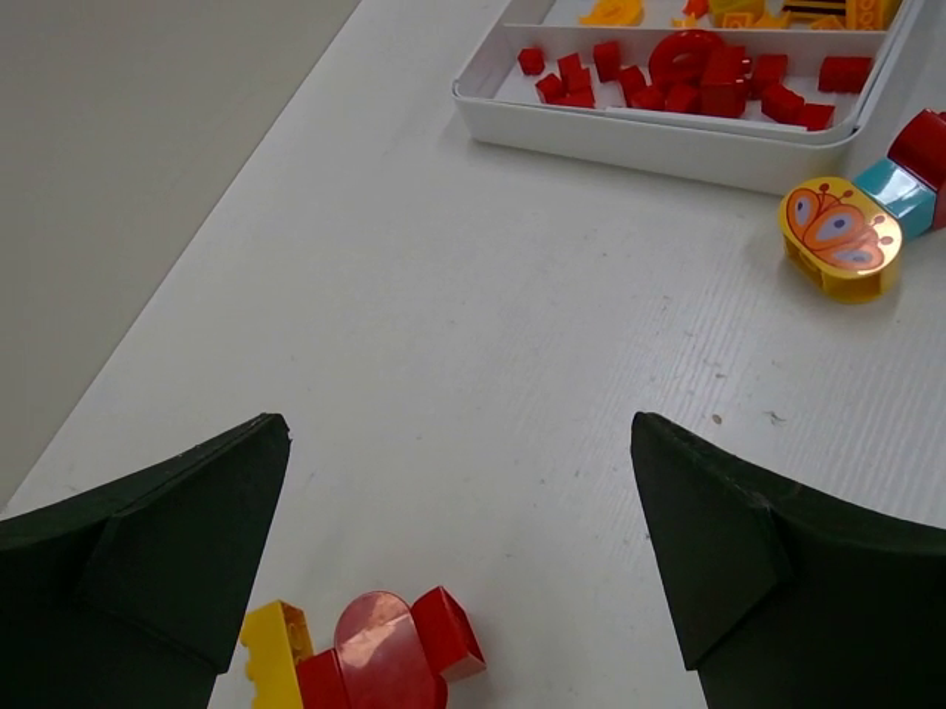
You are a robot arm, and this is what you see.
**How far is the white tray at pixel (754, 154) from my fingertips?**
Approximately 27 centimetres

